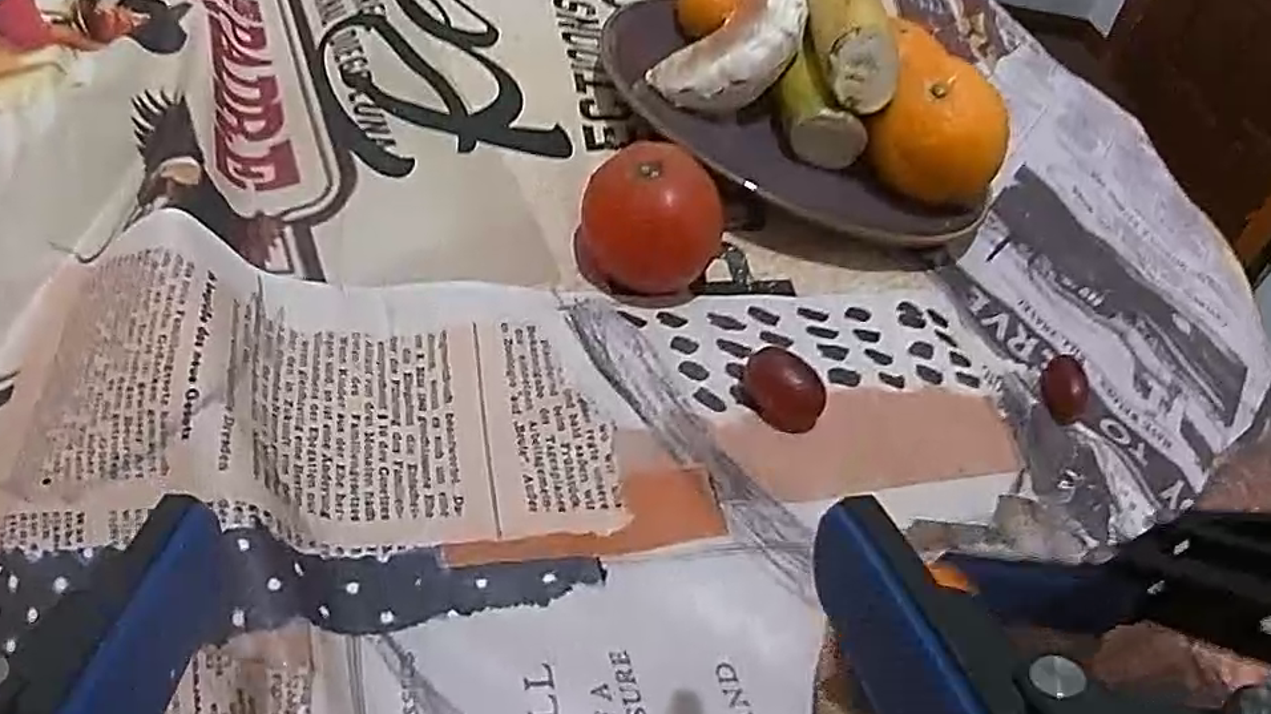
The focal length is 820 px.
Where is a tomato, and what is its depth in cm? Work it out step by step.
Position in the image: (649, 213)
Edges: (599, 167), (702, 271)
Apparent size = sqrt((702 - 599)^2 + (271 - 167)^2) = 146 px
Actual size ≈ 4.8 cm
Distance = focal length * actual size / apparent size = 820 * 4.8 / 146 = 27.0 cm
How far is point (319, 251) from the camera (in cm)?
27.3
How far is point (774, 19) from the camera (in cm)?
33.5
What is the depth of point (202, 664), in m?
0.166
